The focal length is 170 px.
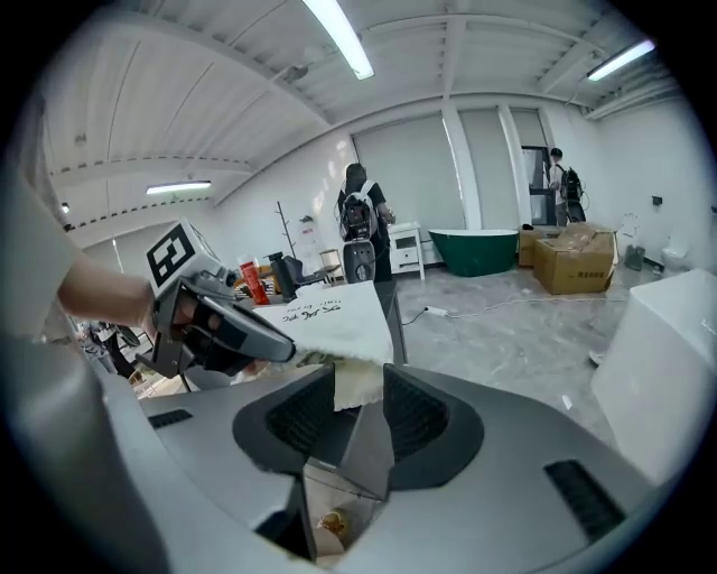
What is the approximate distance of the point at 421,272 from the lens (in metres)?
2.383

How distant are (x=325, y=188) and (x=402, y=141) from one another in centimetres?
158.6

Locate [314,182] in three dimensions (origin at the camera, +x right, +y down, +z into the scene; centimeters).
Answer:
(-81.5, -190.5, 286.4)

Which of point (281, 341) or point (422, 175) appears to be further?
point (422, 175)

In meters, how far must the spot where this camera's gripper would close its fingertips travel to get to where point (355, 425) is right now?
0.130

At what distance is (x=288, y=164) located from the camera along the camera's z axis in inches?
111.62

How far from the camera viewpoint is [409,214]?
273.5 centimetres

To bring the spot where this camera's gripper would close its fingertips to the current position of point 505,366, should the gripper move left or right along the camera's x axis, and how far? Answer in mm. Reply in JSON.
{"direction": "right", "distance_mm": 953}

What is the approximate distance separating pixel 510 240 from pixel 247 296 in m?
4.948

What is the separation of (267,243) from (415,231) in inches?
127.34

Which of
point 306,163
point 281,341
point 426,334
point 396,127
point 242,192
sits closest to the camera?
point 281,341

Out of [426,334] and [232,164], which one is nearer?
[426,334]

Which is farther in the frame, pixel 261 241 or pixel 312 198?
pixel 261 241

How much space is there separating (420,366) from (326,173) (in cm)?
324.5

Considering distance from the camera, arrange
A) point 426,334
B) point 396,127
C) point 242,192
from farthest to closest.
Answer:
point 242,192 → point 396,127 → point 426,334

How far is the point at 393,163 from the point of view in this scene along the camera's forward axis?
248.5 cm

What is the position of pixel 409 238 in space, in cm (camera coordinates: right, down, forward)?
(73.3, -64.4, 230.7)

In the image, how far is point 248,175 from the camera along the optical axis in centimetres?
301.8

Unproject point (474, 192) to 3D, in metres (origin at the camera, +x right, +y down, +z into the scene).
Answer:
(1.850, -1.450, 2.193)

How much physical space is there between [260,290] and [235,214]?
14.196 ft

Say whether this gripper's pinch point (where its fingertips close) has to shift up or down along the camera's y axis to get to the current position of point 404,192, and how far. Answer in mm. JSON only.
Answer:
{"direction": "up", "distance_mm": 1600}

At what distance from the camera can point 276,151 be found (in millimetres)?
2629

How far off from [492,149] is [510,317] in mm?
2716

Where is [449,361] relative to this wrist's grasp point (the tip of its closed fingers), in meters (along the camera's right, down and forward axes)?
(0.641, 0.484, 0.921)

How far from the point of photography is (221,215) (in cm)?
373.5

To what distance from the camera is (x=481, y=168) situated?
6.803ft

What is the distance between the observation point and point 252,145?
7.360ft
